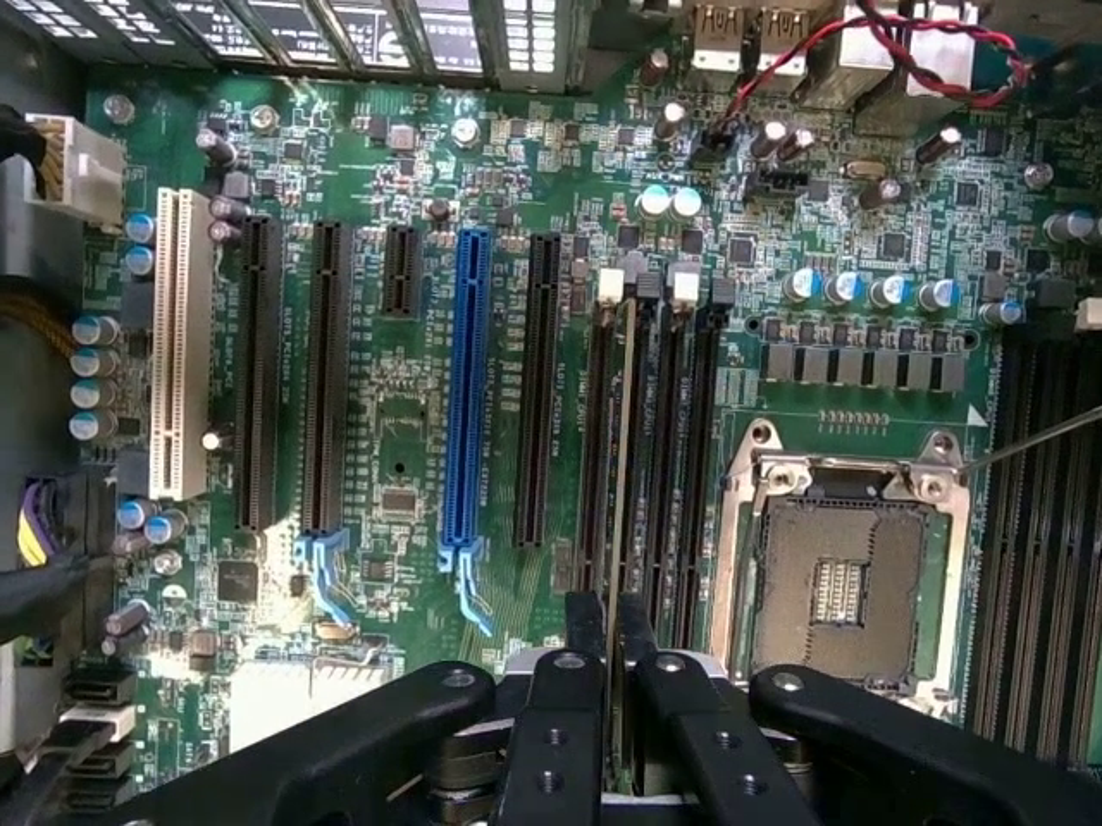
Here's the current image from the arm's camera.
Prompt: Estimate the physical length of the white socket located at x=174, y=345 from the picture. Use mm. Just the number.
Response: 84

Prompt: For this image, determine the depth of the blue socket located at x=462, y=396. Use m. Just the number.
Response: 0.193

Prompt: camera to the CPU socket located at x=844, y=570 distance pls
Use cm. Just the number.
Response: 20.4

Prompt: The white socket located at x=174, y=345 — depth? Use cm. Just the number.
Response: 18.2

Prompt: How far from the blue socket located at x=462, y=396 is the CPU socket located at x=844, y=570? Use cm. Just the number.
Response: 12.6

